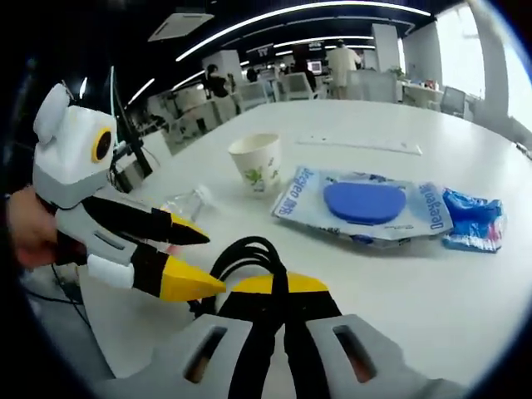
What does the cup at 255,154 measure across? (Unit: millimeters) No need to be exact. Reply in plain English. About 58 millimetres across.
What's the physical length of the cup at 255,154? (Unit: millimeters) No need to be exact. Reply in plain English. I make the cup at 255,154 about 95 millimetres.
